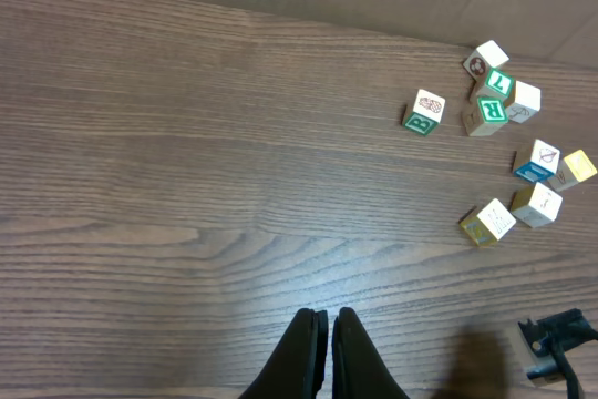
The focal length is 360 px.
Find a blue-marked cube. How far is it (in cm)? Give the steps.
Pixel: (539, 155)
Edge pixels: (517, 152), (555, 171)
Size in pixels = √((555 - 517)² + (171 - 152)²) = 42 px
Actual size ≈ 4.3 cm
Depth = focal length × actual size / size in pixels = 360 × 4.3 / 42 = 36.9 cm
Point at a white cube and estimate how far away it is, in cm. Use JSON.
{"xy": [487, 57], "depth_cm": 40.3}
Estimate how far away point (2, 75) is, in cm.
31.8
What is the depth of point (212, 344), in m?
0.280
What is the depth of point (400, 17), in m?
0.411
